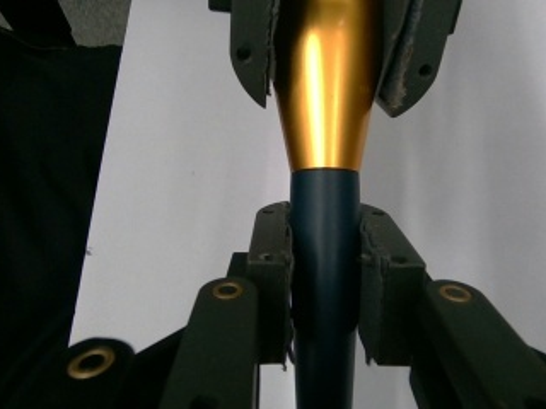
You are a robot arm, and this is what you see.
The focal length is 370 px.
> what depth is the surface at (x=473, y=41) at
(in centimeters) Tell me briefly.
In this image, the depth of the surface at (x=473, y=41) is roughly 18.5 cm.
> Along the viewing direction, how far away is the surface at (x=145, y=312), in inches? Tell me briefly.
The range from the camera to the surface at (x=145, y=312) is 6.2 in.
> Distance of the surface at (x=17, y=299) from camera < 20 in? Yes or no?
yes
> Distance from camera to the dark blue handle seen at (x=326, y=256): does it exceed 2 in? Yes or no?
yes
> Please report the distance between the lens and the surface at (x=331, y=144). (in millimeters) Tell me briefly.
Seen from the camera, the surface at (x=331, y=144) lies at a depth of 76 mm.
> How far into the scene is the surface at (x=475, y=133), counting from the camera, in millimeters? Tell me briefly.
The surface at (x=475, y=133) sits 173 mm from the camera.
